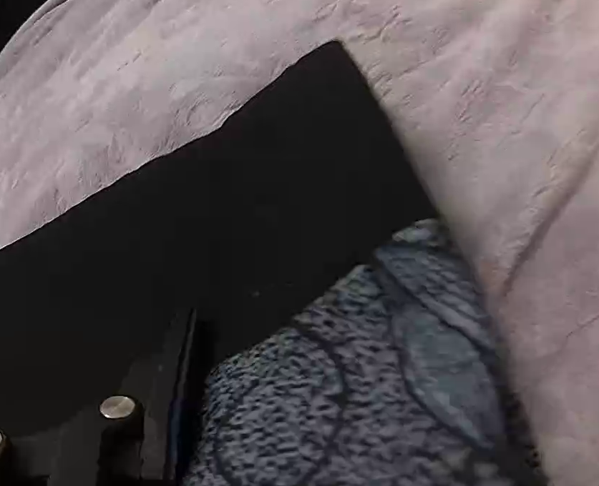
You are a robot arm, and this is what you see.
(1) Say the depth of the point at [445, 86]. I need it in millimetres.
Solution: 137mm.
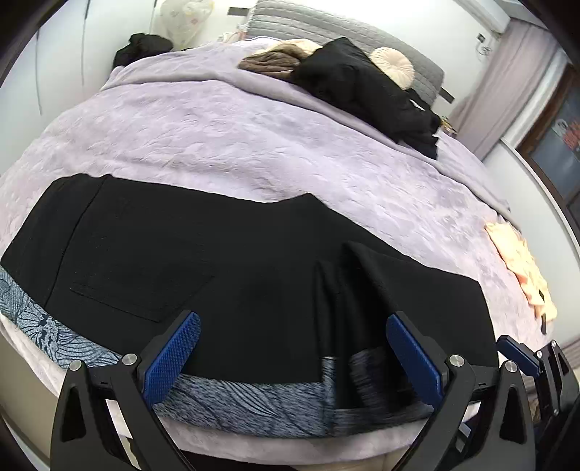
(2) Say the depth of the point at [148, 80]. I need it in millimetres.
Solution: 332mm.
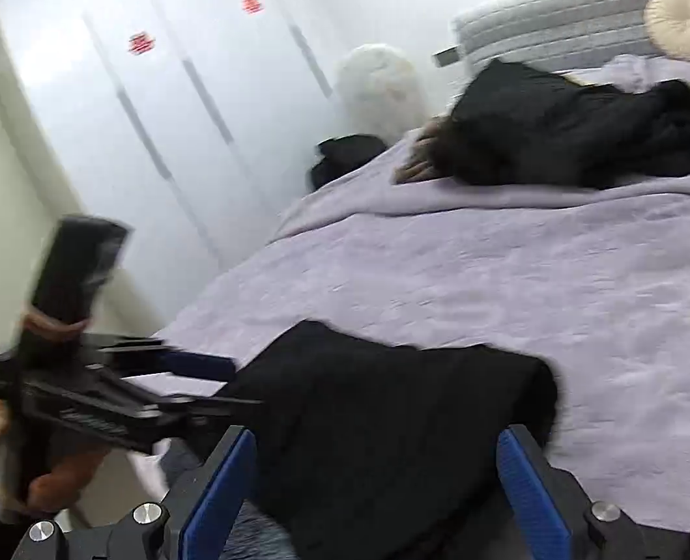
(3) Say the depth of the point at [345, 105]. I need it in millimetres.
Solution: 2084mm.
